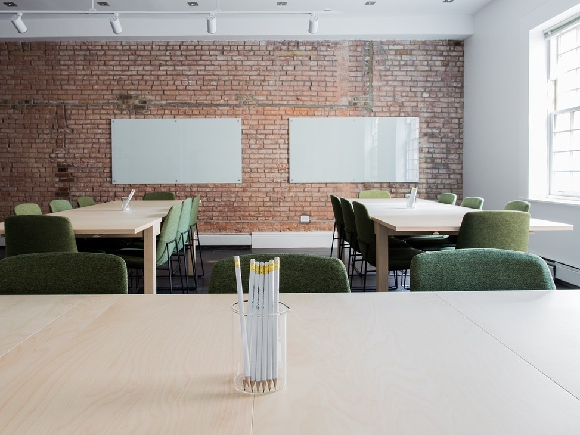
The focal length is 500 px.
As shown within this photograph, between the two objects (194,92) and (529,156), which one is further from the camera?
(194,92)

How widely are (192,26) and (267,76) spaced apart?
1.36 meters

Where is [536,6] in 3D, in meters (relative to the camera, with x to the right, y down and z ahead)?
(2.86, -2.46, 5.97)

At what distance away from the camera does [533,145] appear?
6.21 metres

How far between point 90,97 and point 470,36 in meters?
5.93

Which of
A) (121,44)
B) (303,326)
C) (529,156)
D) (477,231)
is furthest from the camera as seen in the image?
(121,44)

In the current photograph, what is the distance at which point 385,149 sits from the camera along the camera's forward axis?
26.2ft

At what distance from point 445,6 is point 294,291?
21.8ft

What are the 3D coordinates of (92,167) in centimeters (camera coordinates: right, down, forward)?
(-315, -79, 775)

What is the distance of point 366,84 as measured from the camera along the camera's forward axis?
788 centimetres

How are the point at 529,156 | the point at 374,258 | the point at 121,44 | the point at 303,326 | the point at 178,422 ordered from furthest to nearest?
the point at 121,44
the point at 529,156
the point at 374,258
the point at 303,326
the point at 178,422

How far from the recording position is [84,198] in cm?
615

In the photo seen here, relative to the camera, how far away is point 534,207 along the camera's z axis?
20.6 feet

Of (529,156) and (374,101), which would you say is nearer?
(529,156)

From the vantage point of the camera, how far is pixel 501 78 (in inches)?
268

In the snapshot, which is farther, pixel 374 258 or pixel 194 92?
pixel 194 92

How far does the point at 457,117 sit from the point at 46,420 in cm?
809

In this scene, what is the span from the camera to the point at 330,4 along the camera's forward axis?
697cm

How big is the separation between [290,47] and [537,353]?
732cm

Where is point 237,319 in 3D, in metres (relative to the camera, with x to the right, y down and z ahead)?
(-0.10, 0.19, 0.92)

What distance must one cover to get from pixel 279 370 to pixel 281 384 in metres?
0.02

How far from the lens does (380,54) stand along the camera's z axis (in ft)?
25.9

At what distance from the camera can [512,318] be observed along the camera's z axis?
138 centimetres
